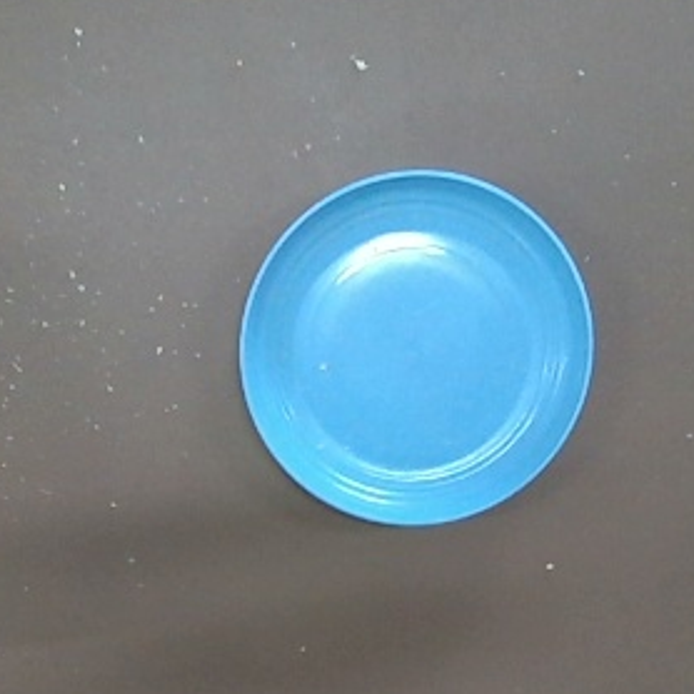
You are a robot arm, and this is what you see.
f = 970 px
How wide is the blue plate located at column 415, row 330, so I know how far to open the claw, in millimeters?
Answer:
approx. 197 millimeters
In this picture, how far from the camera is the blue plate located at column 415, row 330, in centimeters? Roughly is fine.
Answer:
approx. 55 centimeters
